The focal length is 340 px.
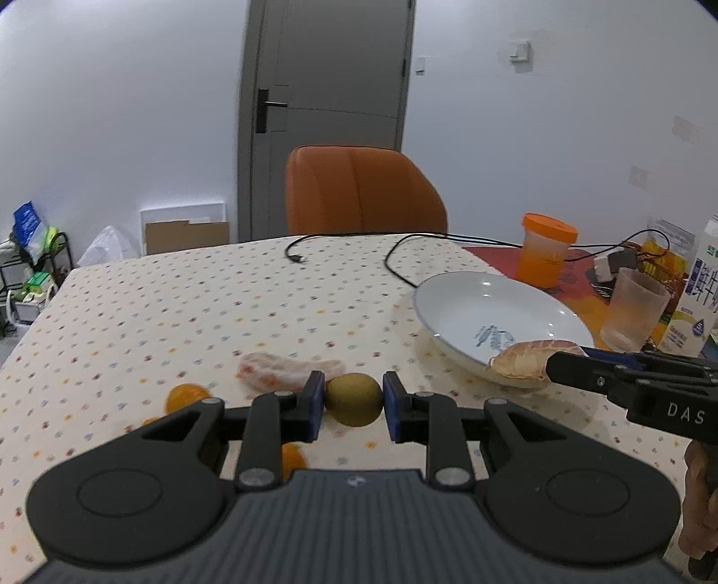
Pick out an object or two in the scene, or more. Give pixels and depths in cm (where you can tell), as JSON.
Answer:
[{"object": "orange-lidded jar", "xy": [545, 249], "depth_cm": 48.0}, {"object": "milk carton", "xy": [700, 292]}, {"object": "round green-brown fruit", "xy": [354, 406], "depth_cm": 12.9}, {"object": "white plate", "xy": [453, 292], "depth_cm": 39.3}, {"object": "frosted glass", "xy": [635, 310]}, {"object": "orange chair", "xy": [363, 195], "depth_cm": 78.2}]

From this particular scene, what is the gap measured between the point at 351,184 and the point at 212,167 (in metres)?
1.083

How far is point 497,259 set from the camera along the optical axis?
59.9 cm

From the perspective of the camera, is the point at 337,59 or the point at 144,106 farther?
the point at 337,59

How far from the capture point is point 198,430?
7.5cm

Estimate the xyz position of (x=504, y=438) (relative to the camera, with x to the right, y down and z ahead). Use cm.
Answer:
(3.7, 3.4, 7.2)

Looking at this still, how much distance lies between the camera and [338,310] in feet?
1.230

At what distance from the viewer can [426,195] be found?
0.834m

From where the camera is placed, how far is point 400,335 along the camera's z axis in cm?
34.2

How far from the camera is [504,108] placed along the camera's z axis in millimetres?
1010

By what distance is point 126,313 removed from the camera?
1.076ft

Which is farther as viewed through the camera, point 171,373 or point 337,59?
point 337,59

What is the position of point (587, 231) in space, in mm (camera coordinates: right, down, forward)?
(685, -205, 803)

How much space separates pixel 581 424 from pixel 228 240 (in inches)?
65.57

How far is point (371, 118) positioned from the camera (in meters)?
1.612

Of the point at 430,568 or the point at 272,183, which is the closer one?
the point at 430,568

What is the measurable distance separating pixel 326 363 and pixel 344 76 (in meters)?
1.688

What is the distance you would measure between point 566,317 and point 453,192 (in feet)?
3.871
